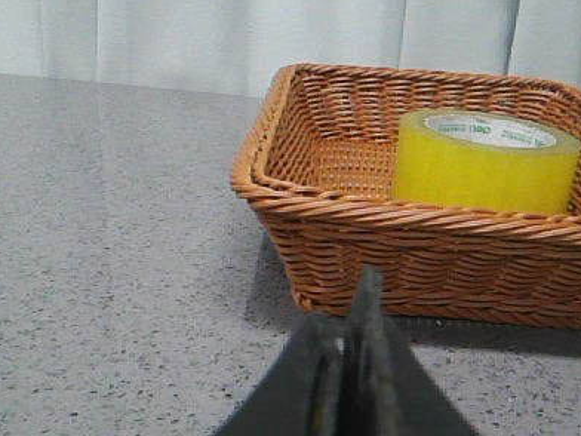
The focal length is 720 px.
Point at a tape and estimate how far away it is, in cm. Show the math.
Location: (467, 159)
Edge pixels: (397, 151), (574, 171)
Apparent size = √((574 − 397)² + (171 − 151)²) = 178 px
True size ≈ 10.3 cm
Depth = focal length × true size ÷ apparent size = 720 × 10.3 ÷ 178 = 41.7 cm
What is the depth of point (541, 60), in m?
0.764
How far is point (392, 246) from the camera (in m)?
0.303
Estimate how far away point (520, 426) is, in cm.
27.5
